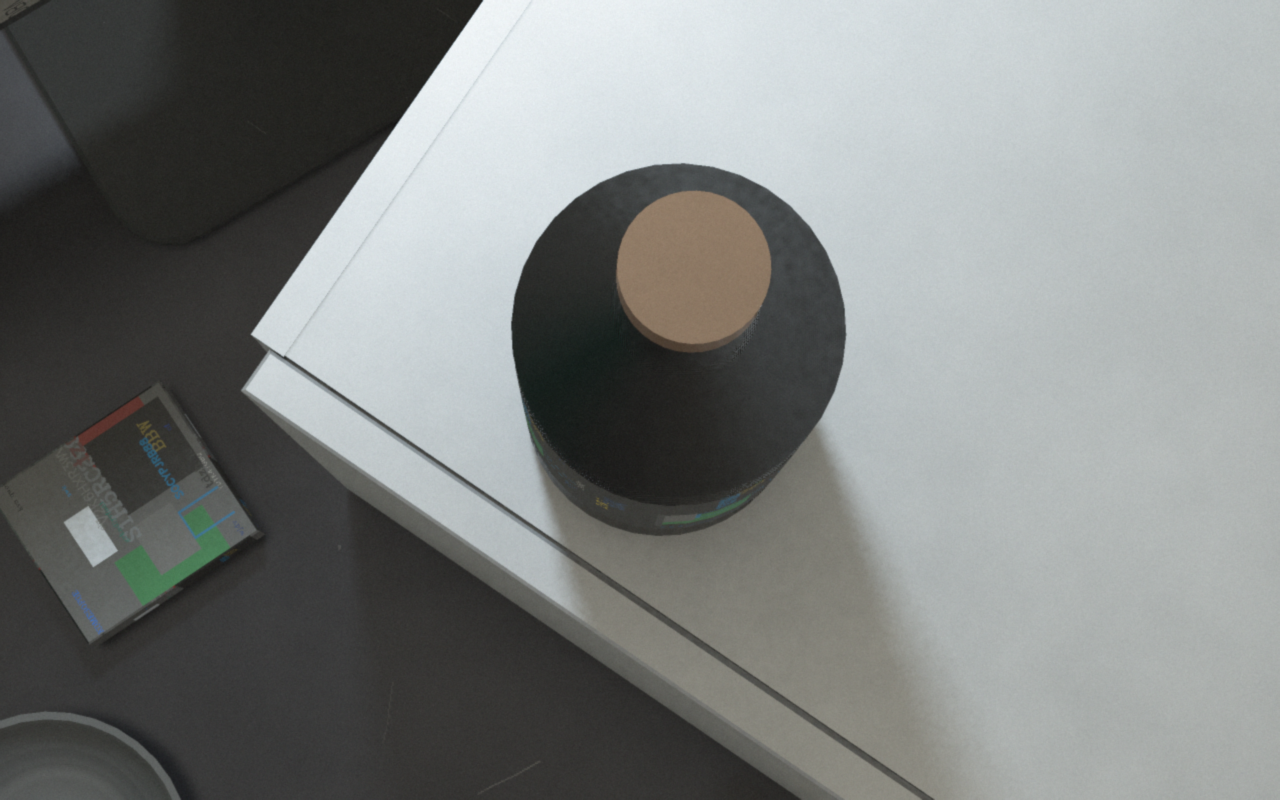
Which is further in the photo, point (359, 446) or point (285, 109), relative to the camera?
point (285, 109)

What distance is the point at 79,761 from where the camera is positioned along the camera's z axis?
142.2 centimetres

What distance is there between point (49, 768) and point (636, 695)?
0.23 metres

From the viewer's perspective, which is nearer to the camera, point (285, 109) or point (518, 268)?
point (518, 268)

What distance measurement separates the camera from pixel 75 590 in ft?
4.62

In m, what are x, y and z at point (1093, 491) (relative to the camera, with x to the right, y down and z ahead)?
(0.126, 0.025, 0.996)

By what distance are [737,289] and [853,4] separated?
1.069 feet

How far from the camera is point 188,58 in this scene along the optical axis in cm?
144.6

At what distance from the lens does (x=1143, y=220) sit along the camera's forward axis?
1.00 metres

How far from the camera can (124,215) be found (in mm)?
1440

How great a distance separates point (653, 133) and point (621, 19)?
34mm

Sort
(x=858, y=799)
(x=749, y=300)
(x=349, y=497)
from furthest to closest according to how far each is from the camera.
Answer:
(x=349, y=497)
(x=858, y=799)
(x=749, y=300)

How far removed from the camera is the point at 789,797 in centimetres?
143.4

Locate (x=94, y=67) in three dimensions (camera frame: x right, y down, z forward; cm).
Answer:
(-22.0, -13.4, 144.5)

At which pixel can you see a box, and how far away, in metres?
(127, 514), 1.412 metres

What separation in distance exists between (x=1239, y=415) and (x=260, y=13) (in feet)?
1.89

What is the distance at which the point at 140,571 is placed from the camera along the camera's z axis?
1.41 metres

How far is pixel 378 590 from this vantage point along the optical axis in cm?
143.9
